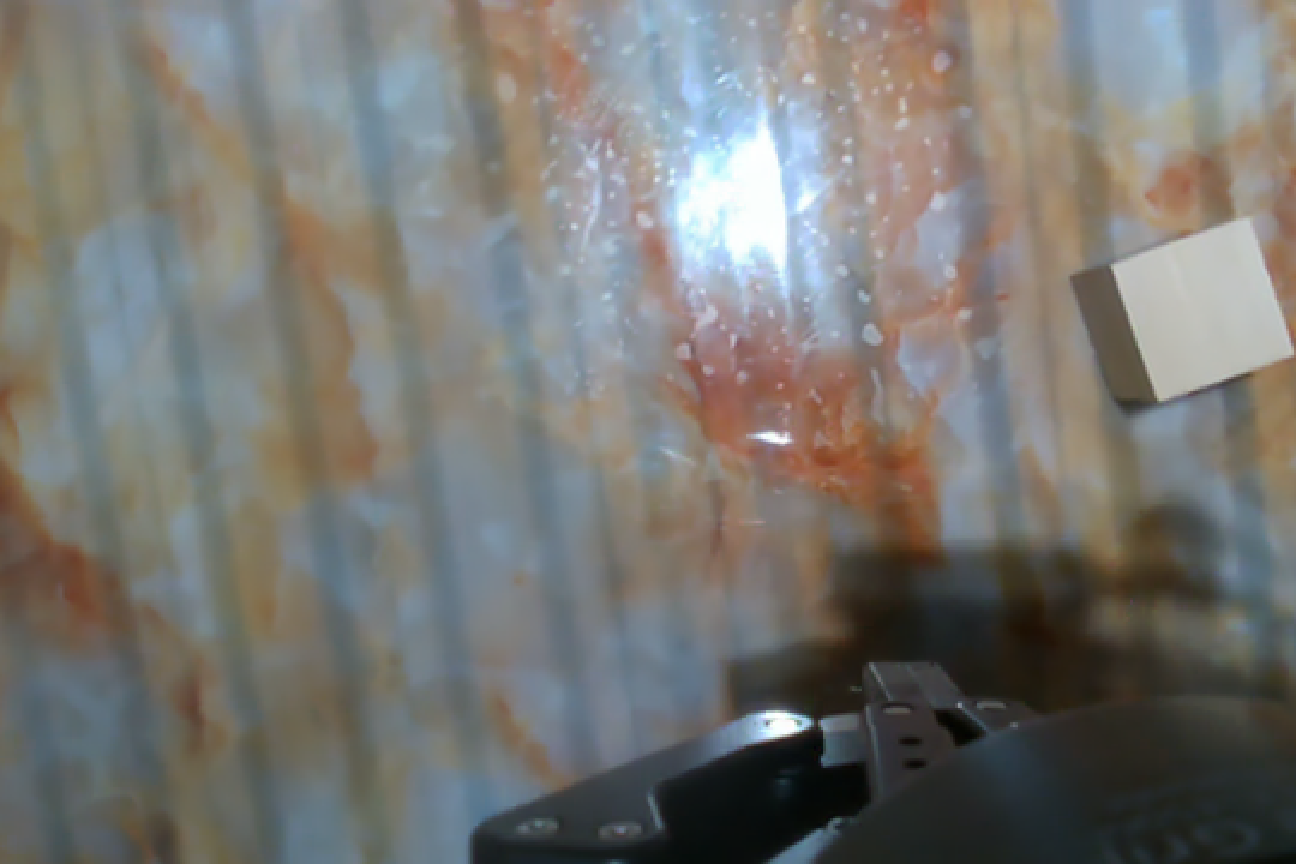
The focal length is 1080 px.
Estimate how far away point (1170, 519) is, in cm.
42.2
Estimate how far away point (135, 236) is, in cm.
43.5
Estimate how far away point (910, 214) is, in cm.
41.8
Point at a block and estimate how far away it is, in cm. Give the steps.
Pixel: (1179, 303)
Endpoints: (1160, 248), (1207, 384)
Size in pixels = sqrt((1207 - 1160)^2 + (384 - 248)^2) = 144 px
True size: about 4.9 cm
Distance = focal length * true size / size in pixels = 1080 * 4.9 / 144 = 36.8 cm
